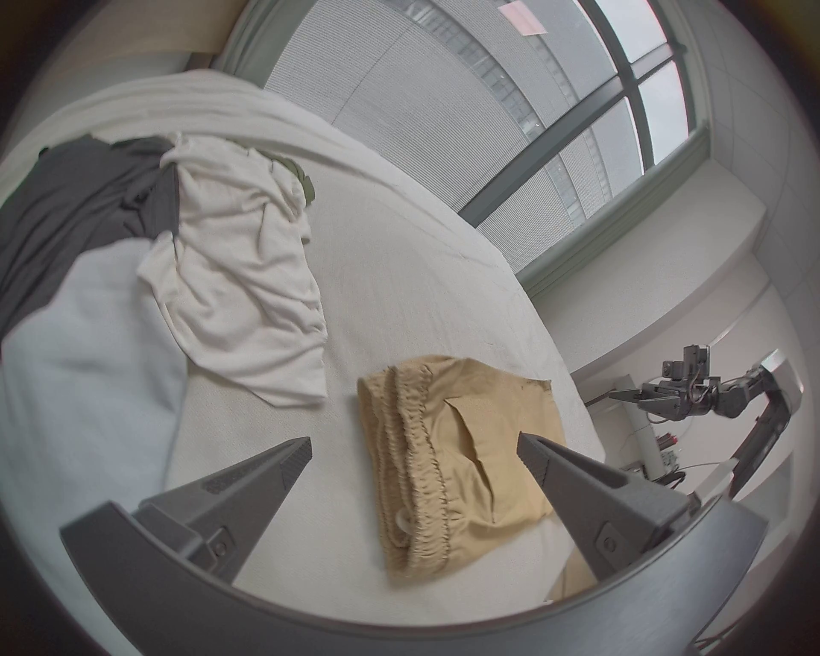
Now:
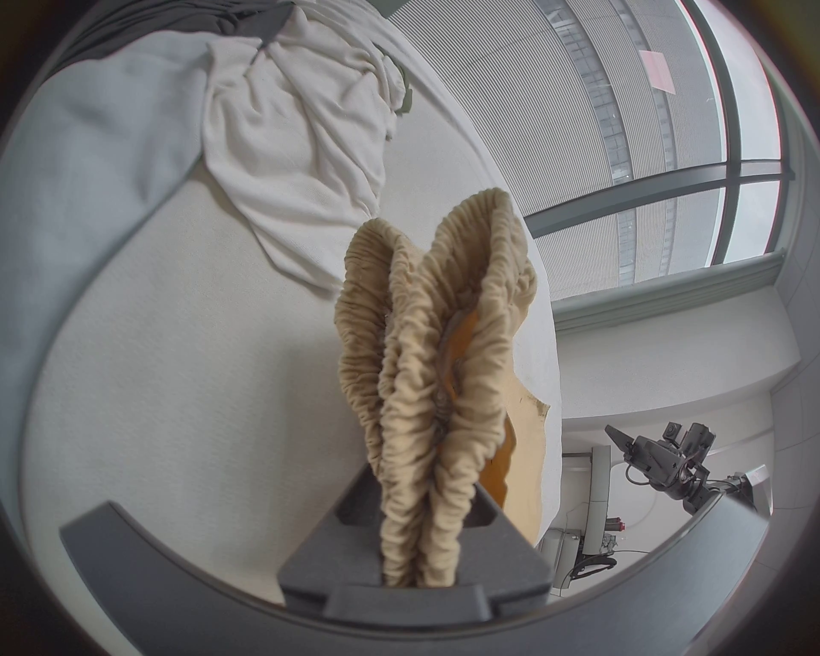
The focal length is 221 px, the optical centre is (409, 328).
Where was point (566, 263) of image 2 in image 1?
[516, 232]
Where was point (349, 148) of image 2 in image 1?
[281, 290]
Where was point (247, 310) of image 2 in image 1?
[274, 444]
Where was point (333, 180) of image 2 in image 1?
[283, 323]
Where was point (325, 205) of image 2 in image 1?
[287, 346]
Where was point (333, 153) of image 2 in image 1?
[274, 304]
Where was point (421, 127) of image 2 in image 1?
[330, 202]
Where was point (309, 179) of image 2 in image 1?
[265, 330]
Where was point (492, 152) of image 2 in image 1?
[409, 164]
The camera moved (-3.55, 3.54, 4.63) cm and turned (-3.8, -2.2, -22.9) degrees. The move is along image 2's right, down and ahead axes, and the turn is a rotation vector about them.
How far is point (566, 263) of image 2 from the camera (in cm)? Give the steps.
In image 1: (516, 232)
Lens distortion: too large to triangulate
Depth ≈ 131.1 cm
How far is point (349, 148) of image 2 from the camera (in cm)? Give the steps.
In image 1: (281, 290)
Lens distortion: too large to triangulate
Depth ≈ 11.0 cm
